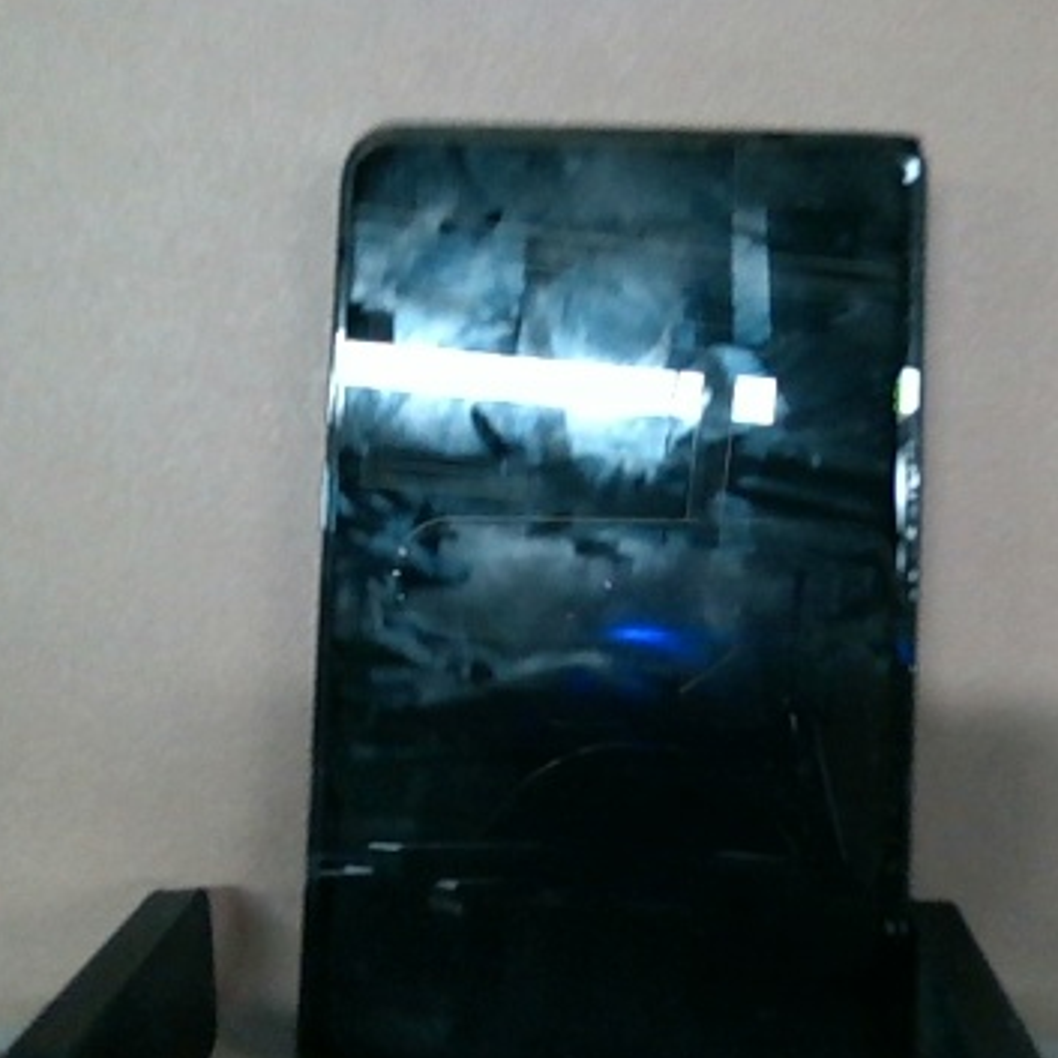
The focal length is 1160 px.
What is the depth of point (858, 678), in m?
0.134
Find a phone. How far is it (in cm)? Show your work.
Position in the image: (609, 846)
Endpoints: (319, 670), (913, 684)
Apparent size = √((913 - 319)² + (684 - 670)²) = 594 px
Actual size ≈ 6.9 cm
Distance from the camera = focal length · actual size / apparent size = 1160 · 6.9 / 594 = 13.5 cm
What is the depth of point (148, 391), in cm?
15.0
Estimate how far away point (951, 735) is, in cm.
14.7
